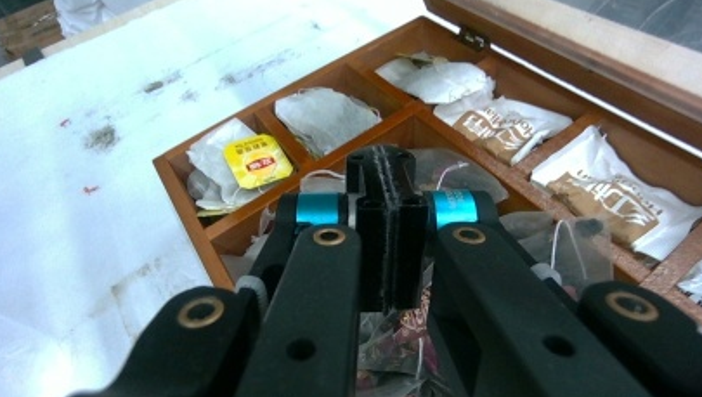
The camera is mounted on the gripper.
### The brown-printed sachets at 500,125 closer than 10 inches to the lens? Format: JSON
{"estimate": true}

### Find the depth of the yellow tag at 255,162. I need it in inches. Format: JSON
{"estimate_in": 7.4}

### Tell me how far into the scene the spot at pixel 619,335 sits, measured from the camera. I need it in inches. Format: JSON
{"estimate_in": 2.2}

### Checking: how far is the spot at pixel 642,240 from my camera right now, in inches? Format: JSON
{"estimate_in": 5.7}

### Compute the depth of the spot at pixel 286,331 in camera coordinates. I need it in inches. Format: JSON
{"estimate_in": 2.1}

